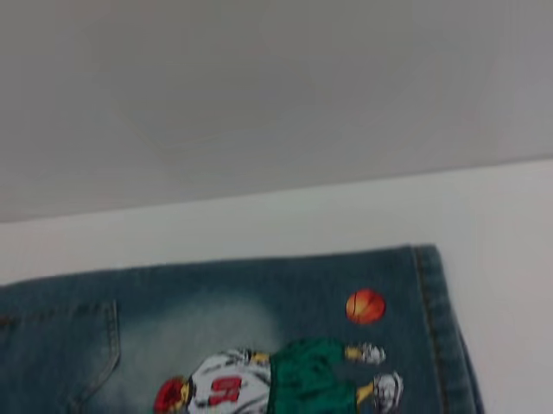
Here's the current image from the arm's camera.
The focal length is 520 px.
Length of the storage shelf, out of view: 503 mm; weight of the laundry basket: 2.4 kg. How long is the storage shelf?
503 mm

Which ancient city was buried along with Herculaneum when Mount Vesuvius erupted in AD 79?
Pompeii

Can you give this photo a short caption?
Denim shorts or jeans with a printed cartoon basketball player lie on a white surface.

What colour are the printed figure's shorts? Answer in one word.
Green

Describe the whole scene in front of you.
A blue denim garment lies on a plain white surface, with a grey-white area behind it. It has a pocket on the left and a printed figure in a white top and green shorts, with an orange ball nearby. The picture is slightly blurry.

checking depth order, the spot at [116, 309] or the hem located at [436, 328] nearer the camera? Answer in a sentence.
I'd say the hem located at [436, 328].

